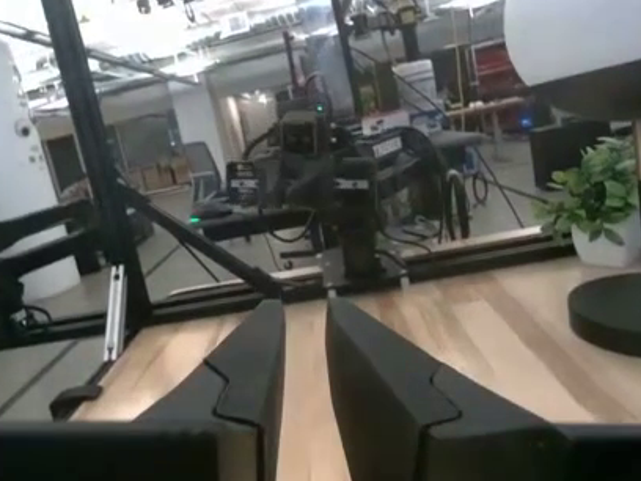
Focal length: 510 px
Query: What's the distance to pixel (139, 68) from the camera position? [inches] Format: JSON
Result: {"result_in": 172.0}
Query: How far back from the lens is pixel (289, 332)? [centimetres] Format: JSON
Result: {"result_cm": 67.7}
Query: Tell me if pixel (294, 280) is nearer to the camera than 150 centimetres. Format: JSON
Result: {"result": true}
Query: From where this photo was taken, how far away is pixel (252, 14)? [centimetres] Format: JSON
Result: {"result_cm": 440.7}
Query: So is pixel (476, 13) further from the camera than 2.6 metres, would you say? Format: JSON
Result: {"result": true}
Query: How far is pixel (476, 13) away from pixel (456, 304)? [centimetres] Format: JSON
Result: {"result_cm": 408.2}
